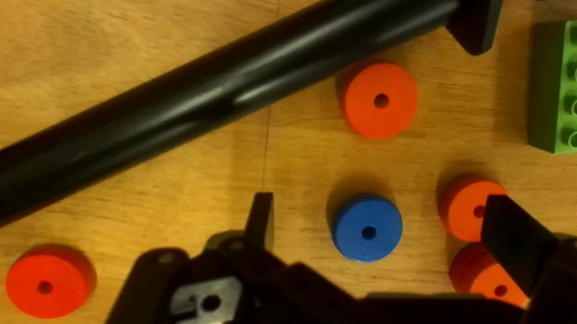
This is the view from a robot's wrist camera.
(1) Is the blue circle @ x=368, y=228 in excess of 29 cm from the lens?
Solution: No
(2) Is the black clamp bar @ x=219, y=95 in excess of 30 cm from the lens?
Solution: No
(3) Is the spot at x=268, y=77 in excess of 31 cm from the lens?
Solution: No
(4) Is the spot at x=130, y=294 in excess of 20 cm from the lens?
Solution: No
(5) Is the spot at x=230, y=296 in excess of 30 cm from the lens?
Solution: No
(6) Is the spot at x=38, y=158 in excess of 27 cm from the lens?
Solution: No
